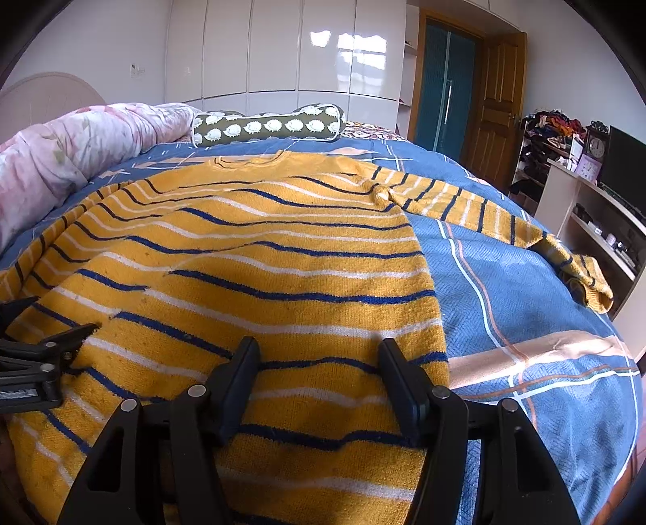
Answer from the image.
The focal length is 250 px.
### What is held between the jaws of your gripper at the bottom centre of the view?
Nothing clearly held

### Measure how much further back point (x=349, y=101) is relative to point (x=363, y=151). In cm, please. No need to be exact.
Around 123 centimetres, I think.

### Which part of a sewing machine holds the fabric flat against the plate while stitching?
The presser foot

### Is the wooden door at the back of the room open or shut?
The wooden door is standing open.

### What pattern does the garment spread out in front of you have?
It has dark blue and whitish stripes on a mustard yellow background.

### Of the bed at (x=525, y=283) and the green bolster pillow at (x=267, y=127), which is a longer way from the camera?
The green bolster pillow is further.

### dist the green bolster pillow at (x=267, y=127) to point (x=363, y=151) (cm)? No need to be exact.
Around 27 centimetres, point to point.

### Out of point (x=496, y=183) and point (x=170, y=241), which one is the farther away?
Probably point (x=496, y=183).

